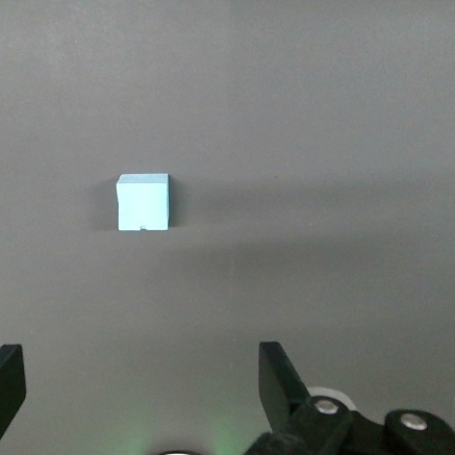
[request] What three-part shift, in the hand's frame, reaches the block?
[reply] For the tool tip to get to the block, move it 2.3 centimetres left, 6.4 centimetres up and 32.4 centimetres forward.
